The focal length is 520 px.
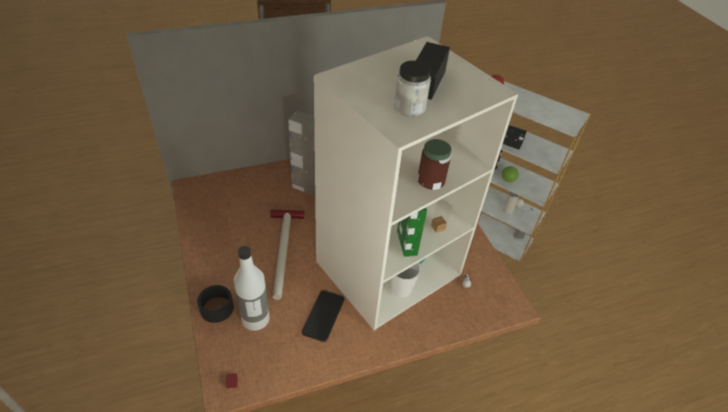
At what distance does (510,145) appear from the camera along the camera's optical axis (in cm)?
247.8

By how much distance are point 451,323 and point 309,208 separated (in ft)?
2.003

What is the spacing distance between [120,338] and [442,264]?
1606mm

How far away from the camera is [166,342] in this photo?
7.840 feet

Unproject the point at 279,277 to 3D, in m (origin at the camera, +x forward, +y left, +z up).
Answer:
(1.540, 0.248, -0.210)

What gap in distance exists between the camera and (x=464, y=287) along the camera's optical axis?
5.174ft

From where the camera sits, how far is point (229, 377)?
4.328 ft

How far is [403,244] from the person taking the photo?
136.3 centimetres

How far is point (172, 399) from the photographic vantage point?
7.246ft

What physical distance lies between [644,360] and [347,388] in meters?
1.404

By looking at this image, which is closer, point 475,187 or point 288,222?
point 475,187

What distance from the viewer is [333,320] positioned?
1.470 m

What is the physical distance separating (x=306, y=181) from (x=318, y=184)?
1.399 ft

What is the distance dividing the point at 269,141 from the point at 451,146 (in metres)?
0.758

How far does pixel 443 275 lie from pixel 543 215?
1.394 m

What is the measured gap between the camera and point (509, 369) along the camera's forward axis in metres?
2.393

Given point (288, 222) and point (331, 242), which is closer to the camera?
point (331, 242)

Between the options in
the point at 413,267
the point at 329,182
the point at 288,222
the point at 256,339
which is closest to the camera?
the point at 329,182

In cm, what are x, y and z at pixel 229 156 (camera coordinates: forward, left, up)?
(184.3, 47.2, 17.3)

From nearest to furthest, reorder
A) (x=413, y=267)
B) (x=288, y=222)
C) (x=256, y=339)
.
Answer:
1. (x=256, y=339)
2. (x=413, y=267)
3. (x=288, y=222)

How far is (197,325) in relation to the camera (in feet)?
4.736

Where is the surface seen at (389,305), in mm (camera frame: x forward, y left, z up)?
(1515, -73, -286)
